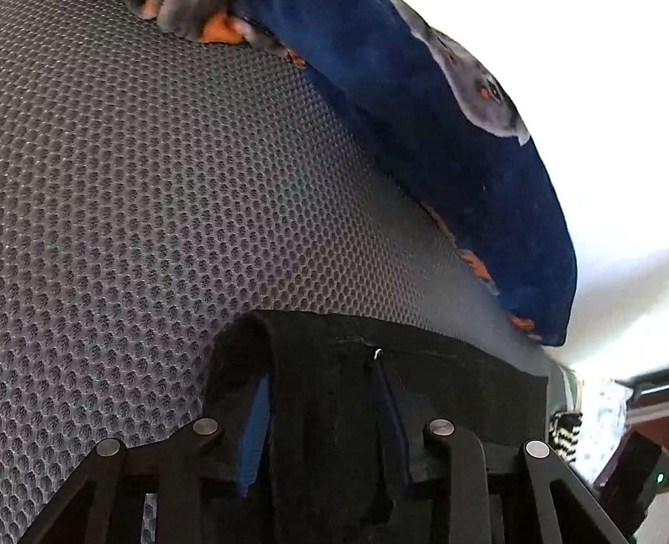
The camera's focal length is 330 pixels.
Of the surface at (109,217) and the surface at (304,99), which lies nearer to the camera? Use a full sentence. Measured from the camera, the closer of the surface at (109,217) and the surface at (304,99) is the surface at (109,217).
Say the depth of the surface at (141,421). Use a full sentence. The surface at (141,421) is at a depth of 65 mm.
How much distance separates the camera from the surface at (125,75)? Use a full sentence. The surface at (125,75) appears at a camera distance of 76 mm.
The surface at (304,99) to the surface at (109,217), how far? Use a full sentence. A string stretched from the surface at (304,99) to the surface at (109,217) would measure 103 mm.
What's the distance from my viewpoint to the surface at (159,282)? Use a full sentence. The surface at (159,282) lies at roughly 77 mm from the camera.
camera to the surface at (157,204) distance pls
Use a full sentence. In this image, the depth of the surface at (157,204) is roughly 81 mm.
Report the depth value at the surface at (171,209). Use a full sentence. The image puts the surface at (171,209) at a depth of 84 mm.
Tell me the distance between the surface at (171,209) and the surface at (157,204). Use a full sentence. A string stretched from the surface at (171,209) to the surface at (157,204) would measure 4 mm.
